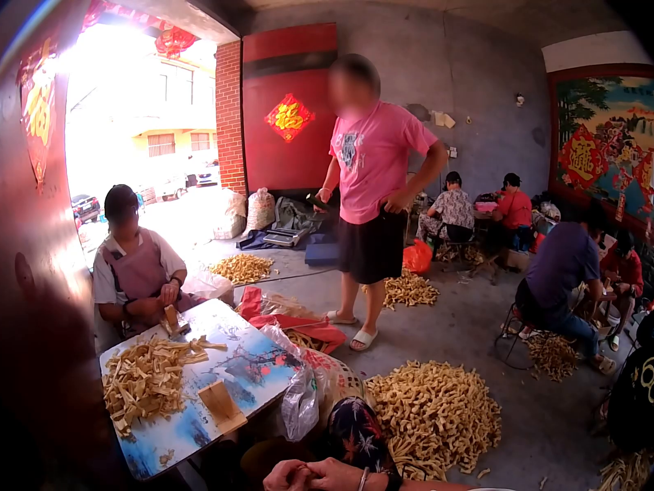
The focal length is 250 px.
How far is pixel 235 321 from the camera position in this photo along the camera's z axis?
83.5 centimetres

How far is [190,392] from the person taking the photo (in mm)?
522

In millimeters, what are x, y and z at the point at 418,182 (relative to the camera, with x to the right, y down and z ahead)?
(343, -245, 895)

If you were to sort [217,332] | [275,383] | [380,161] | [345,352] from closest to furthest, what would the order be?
[275,383] → [217,332] → [380,161] → [345,352]

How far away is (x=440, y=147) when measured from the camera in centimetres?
87.4

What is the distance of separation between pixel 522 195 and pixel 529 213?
0.188m

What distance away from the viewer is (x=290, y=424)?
483mm

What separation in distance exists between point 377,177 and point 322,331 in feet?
2.606

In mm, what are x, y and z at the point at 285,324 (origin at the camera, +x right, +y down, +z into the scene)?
(-200, 379, 1169)

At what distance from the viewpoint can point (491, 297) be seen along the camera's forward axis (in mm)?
1608

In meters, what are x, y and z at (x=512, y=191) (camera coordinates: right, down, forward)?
(1.693, -0.538, 1.817)

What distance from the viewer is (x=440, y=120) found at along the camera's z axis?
2.506 m

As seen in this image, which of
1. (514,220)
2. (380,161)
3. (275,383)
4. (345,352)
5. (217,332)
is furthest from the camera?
(514,220)

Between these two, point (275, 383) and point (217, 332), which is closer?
point (275, 383)

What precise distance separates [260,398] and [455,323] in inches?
53.09

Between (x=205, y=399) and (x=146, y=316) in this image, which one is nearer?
(x=205, y=399)

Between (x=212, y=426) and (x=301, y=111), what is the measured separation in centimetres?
292.4

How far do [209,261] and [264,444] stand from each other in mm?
1950

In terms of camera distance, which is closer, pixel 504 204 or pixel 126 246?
pixel 126 246

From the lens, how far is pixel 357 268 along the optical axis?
1.125 metres

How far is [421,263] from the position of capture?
193.3 centimetres

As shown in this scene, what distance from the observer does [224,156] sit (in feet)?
9.363

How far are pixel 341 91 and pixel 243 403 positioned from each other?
1.103 meters
